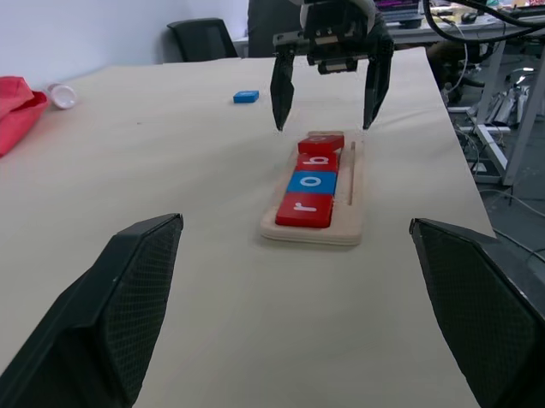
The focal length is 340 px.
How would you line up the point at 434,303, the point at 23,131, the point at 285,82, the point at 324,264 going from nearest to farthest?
1. the point at 434,303
2. the point at 324,264
3. the point at 285,82
4. the point at 23,131

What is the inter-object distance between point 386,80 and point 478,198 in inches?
4.78

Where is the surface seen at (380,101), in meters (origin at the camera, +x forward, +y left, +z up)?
(0.287, -0.092, 0.088)

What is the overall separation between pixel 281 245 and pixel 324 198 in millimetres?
43

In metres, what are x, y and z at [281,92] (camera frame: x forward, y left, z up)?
(0.295, -0.008, 0.097)

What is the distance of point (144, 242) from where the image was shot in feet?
0.24

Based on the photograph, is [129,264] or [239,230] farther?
[239,230]

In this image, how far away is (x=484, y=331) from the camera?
6.8cm

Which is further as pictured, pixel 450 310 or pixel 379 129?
pixel 379 129

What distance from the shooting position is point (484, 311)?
0.07 metres

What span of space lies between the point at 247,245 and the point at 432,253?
0.405ft

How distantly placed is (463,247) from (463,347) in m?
0.02

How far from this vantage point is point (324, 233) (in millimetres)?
190

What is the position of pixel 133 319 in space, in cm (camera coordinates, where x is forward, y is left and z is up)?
(6.7, 2.8, -2.3)

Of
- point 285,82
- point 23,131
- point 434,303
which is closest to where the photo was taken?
point 434,303

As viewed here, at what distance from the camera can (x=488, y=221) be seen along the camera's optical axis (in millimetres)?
196

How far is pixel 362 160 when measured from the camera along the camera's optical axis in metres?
0.26

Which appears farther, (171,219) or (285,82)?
(285,82)

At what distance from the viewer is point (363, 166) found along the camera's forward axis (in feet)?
0.83

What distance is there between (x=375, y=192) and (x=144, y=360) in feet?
0.64

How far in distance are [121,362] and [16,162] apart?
39.6cm

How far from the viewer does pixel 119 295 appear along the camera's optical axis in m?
0.06

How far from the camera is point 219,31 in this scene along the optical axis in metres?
1.12
